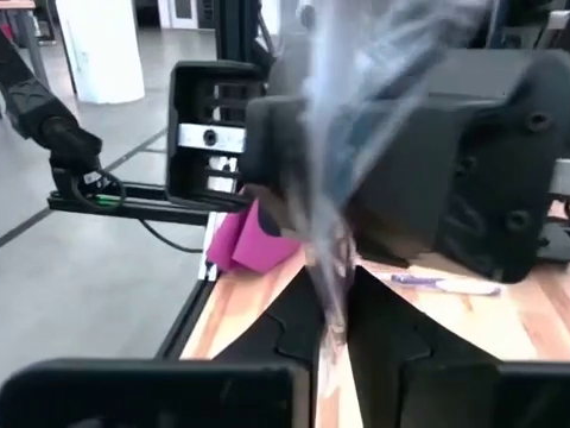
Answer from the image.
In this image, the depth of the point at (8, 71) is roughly 0.43 metres.
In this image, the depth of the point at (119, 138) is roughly 3.13 metres.
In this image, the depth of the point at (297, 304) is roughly 0.08 metres.
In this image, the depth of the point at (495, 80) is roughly 0.09 metres.
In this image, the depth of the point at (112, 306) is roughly 1.57 metres.
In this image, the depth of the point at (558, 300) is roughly 0.41 metres.
